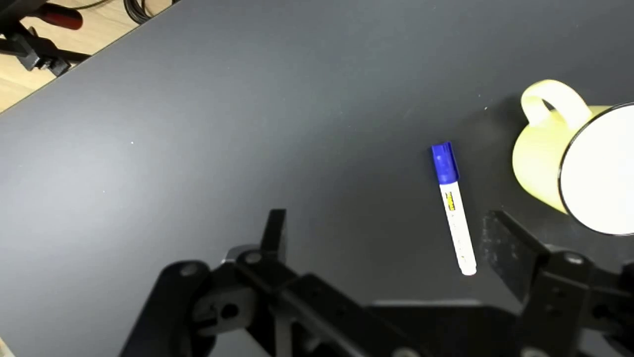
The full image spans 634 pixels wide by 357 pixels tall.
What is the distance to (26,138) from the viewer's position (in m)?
0.358

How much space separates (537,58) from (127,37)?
368mm

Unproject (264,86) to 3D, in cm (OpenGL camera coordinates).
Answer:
(-5.1, 8.7, -33.6)

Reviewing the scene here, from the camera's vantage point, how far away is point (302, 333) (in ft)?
0.305

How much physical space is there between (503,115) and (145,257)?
0.379 meters

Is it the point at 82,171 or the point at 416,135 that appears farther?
the point at 82,171

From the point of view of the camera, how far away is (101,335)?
40.2cm

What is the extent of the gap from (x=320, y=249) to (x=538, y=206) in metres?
0.214

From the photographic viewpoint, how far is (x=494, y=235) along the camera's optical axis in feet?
0.489

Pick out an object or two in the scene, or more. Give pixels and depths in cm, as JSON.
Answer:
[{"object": "marker", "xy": [455, 210], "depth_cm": 33.8}, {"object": "cup", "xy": [577, 163], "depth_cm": 25.0}]

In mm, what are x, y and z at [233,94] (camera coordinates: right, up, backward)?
(-81, 80, -339)

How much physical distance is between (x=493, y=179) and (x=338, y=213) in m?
0.150

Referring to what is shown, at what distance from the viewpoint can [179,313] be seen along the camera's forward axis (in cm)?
9.0

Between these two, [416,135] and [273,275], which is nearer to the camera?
[273,275]

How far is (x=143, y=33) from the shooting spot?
13.05 inches

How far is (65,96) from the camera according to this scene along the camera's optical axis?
13.67 inches

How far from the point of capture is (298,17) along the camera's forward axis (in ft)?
1.056

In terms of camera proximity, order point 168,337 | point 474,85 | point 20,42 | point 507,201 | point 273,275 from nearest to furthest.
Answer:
point 168,337, point 273,275, point 474,85, point 507,201, point 20,42
